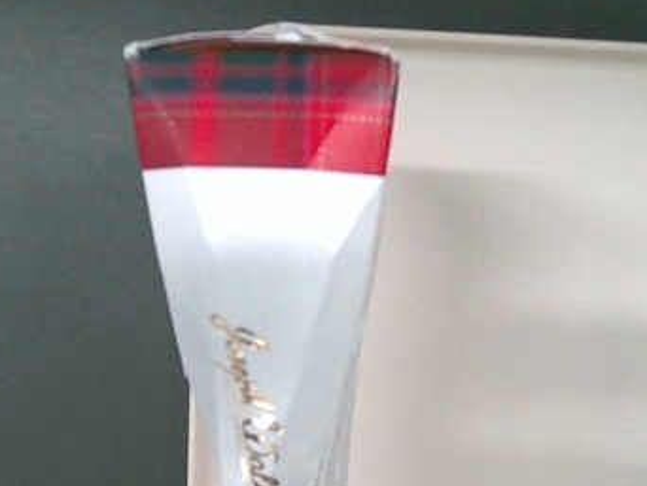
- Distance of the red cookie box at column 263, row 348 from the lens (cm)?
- Approximately 12.8 cm.
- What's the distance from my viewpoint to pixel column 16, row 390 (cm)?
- Approximately 32.1 cm.
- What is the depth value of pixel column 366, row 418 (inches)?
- Approximately 12.3 in.
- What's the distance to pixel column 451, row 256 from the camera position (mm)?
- Approximately 309 mm.
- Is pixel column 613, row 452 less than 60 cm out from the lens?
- Yes.
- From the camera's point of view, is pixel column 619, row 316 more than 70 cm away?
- No.
